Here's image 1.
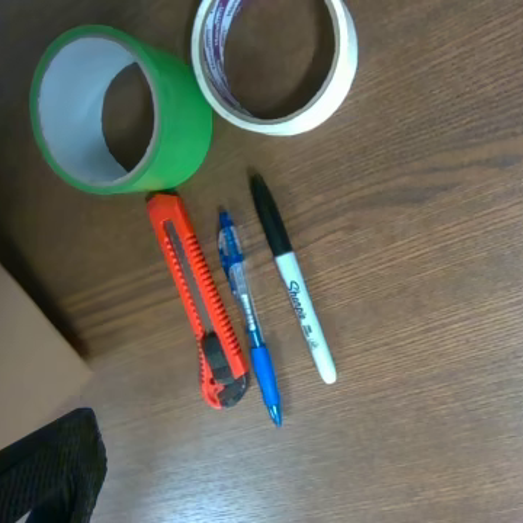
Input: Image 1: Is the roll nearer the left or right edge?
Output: left
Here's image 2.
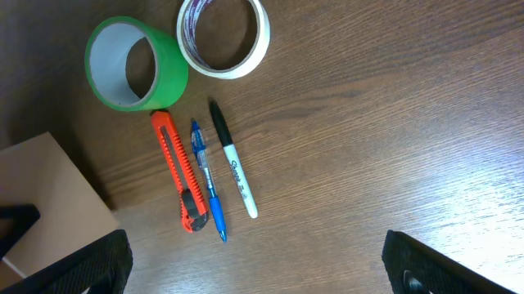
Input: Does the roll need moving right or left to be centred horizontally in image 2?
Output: right
